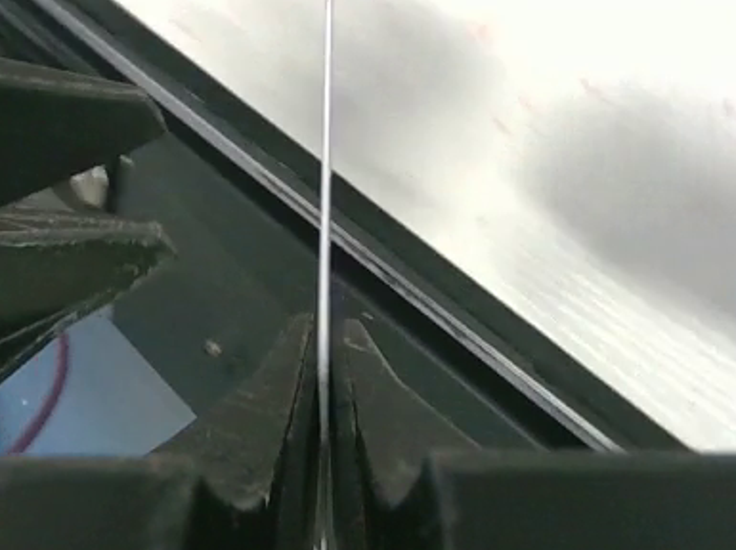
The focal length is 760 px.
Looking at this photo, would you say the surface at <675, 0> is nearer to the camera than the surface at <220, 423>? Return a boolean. False
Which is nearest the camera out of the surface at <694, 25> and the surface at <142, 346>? The surface at <694, 25> is the nearer one.
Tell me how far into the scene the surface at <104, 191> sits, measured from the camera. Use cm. About 35.0 centimetres.
